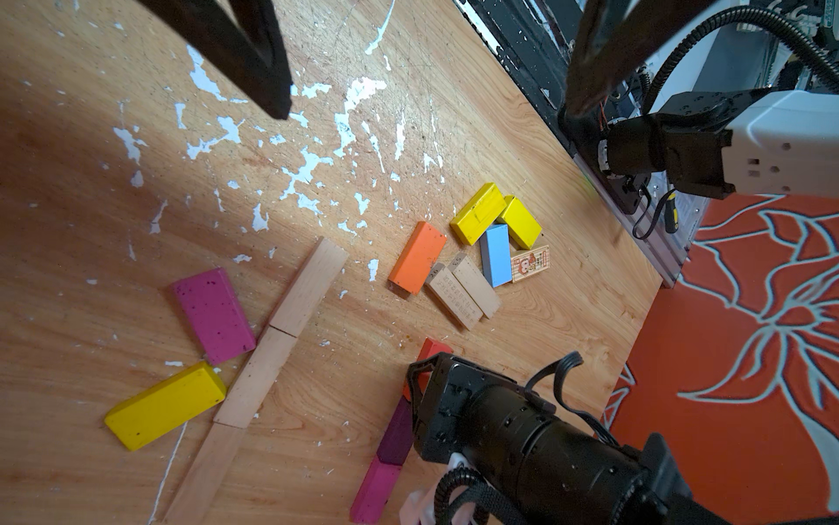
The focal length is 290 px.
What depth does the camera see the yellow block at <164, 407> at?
20.4 cm.
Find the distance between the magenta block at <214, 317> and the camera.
It's 20.8 cm away.
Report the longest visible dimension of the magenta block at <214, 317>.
Roughly 6.1 cm.
